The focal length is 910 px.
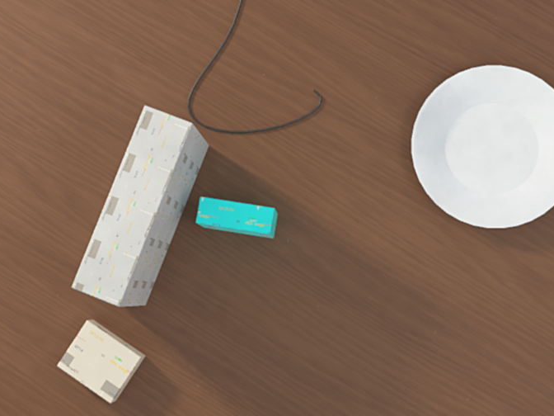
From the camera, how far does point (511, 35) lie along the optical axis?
45.45 inches

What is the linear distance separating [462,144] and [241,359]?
383mm

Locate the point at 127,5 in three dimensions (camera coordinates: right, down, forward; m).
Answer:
(-0.195, -0.263, 1.183)

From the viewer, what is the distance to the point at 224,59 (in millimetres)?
1170

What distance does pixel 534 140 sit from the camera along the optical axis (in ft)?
3.729

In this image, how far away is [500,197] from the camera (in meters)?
1.130

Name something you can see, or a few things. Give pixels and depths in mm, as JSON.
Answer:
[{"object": "box", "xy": [237, 217], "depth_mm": 1071}, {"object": "plate", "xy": [495, 146], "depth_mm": 1138}]

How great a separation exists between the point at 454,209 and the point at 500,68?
0.182 m

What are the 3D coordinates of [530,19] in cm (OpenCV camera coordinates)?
(31.9, -23.7, 115.5)

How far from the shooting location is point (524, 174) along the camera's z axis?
44.61 inches

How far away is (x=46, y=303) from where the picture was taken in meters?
1.151

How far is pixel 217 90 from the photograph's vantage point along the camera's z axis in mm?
1166

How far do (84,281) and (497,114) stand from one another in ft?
1.784

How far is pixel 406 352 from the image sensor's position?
3.686ft

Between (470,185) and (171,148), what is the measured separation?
0.380 meters
